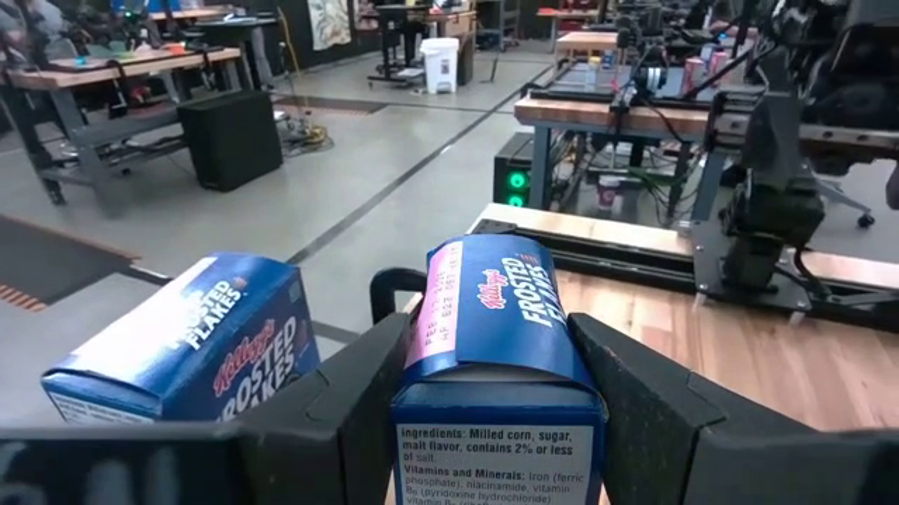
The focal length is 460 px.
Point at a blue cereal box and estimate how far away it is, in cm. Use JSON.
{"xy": [497, 408], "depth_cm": 8.1}
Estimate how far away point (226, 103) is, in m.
3.148
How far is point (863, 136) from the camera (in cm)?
32.3
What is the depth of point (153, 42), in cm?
315.2
